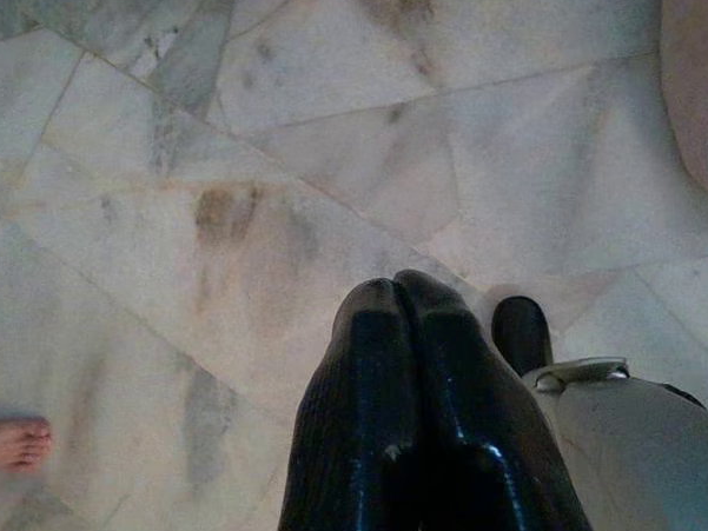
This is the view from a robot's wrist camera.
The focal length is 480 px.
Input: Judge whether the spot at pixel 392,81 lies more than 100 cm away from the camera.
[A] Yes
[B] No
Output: B
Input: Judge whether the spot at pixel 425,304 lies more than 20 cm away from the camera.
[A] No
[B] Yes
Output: A
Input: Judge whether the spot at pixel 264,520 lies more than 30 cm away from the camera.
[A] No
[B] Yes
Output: B
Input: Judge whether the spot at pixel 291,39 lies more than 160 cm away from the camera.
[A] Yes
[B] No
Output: B
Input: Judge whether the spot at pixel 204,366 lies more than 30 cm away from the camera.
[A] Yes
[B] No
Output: A
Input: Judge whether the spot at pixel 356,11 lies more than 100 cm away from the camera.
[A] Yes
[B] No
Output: B
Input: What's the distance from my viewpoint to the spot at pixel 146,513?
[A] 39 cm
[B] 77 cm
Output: B
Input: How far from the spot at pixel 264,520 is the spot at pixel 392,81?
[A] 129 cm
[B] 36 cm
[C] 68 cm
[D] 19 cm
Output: C
